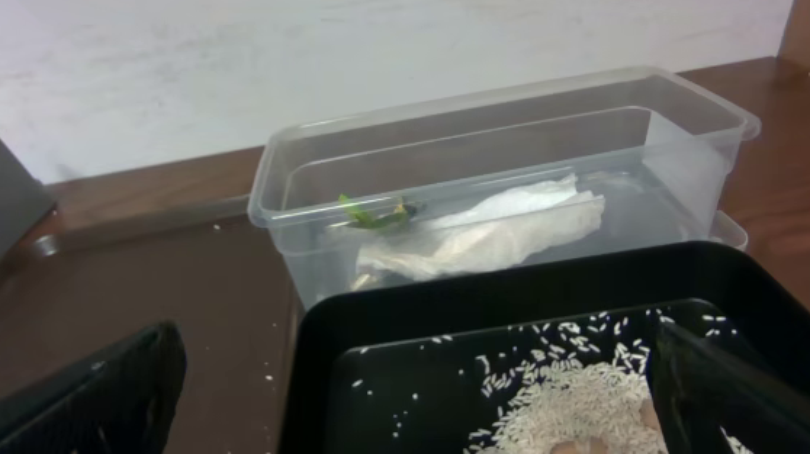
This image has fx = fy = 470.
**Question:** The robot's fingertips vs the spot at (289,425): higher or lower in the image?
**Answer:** higher

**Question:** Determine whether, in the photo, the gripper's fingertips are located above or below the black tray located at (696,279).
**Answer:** below

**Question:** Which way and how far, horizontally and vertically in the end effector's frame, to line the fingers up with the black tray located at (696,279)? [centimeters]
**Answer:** right 18.1; down 10.4

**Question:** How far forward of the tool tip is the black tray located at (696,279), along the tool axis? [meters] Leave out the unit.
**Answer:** 0.177

